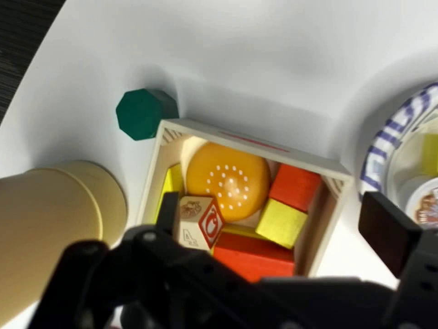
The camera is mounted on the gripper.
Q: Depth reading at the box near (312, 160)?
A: 23.2 cm
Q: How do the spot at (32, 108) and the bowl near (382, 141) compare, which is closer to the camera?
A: the bowl near (382, 141)
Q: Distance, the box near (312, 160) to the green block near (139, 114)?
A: 12.7 cm
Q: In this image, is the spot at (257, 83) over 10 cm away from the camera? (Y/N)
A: Y
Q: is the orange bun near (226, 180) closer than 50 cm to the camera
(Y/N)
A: Y
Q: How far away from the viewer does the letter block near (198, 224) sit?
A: 22.9 cm
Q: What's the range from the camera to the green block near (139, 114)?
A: 24.3 cm
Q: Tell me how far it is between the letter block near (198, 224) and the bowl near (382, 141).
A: 13.3 cm
